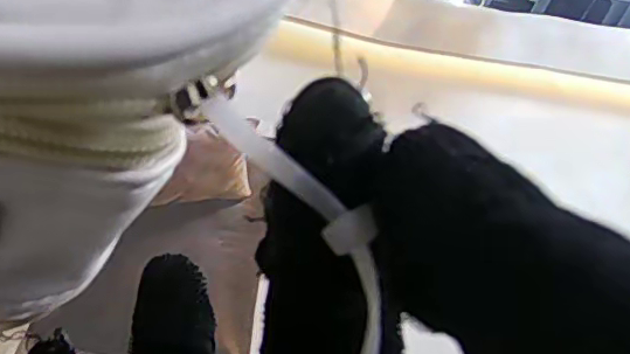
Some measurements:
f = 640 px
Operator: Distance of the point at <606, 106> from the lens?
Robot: 111.0 centimetres
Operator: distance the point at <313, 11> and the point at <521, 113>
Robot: 37.1 centimetres
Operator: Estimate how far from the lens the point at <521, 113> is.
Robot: 106.7 centimetres
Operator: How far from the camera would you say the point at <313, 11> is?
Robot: 116.5 centimetres
